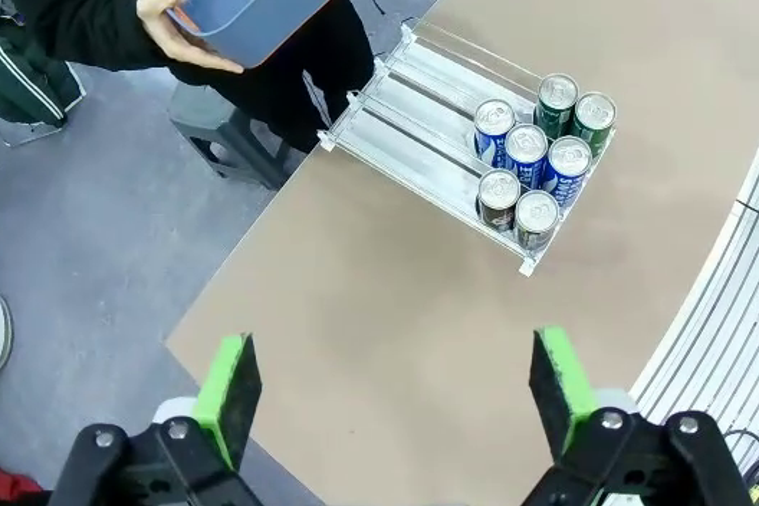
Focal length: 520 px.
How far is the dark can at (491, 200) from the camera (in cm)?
62.7
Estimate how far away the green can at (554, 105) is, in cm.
66.4
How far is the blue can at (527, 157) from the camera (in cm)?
62.7
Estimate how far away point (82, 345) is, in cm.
173.6
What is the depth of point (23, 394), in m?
1.696
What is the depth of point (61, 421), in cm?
163.0
